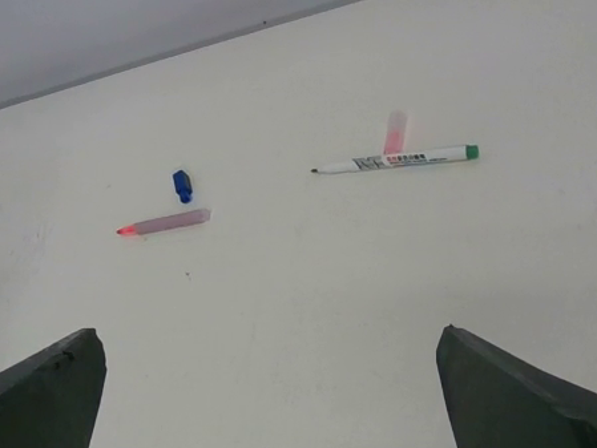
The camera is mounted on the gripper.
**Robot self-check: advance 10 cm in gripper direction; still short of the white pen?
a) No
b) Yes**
b

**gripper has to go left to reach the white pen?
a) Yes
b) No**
b

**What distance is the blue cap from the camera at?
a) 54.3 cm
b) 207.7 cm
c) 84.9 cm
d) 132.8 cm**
a

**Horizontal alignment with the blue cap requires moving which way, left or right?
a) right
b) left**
b

